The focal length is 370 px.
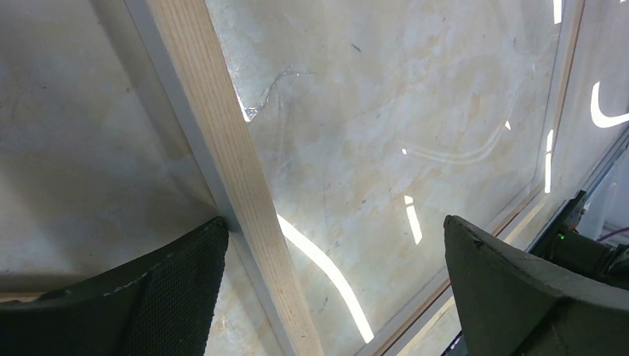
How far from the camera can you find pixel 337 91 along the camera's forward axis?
0.167 metres

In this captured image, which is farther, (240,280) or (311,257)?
(311,257)

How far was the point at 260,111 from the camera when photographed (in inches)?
5.78

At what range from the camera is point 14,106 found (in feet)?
0.331

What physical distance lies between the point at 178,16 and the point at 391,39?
0.107 m

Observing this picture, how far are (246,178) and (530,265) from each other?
96 millimetres

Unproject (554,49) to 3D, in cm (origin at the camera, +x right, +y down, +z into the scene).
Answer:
(20.6, -11.0, 30.1)

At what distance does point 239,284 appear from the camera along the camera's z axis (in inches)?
6.80

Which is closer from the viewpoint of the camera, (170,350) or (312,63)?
(170,350)

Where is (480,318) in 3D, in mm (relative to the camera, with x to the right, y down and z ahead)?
(51, 43, 109)

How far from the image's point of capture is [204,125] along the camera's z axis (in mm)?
120

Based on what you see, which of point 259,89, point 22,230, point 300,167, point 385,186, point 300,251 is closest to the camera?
point 22,230

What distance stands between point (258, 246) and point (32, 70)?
0.307 ft

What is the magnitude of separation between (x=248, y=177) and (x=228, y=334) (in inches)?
3.49

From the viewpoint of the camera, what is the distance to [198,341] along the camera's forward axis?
0.387 ft

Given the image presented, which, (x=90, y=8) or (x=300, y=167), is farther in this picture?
(x=300, y=167)

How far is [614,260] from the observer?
0.437m

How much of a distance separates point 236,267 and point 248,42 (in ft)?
0.315

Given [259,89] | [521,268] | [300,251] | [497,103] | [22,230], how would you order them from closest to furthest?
1. [521,268]
2. [22,230]
3. [259,89]
4. [300,251]
5. [497,103]

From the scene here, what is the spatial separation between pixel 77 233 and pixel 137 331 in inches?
2.24

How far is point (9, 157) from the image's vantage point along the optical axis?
0.341 feet

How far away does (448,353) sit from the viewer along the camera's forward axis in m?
0.405

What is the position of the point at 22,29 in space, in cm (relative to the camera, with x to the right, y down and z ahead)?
(-7.3, -3.7, 9.6)
